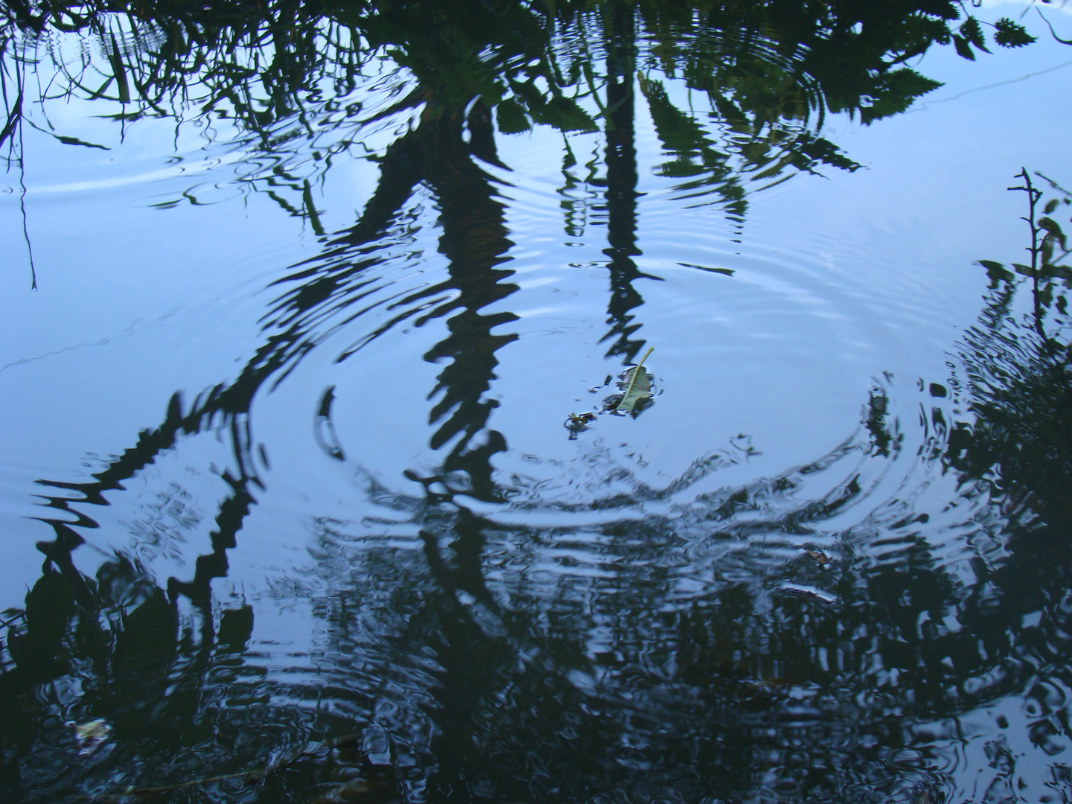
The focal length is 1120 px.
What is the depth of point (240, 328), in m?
1.167
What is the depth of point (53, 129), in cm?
147.7
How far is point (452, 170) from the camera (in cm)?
138.8
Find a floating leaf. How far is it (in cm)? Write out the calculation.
Position in the image: (635, 388)
Endpoints: (624, 414), (652, 346)
Size in the image = √((652 − 624)² + (414 − 346)²) = 74 px
True size ≈ 7.0 cm
Depth = focal length × true size ÷ size in the image = 1120 × 7.0 ÷ 74 = 105.9 cm
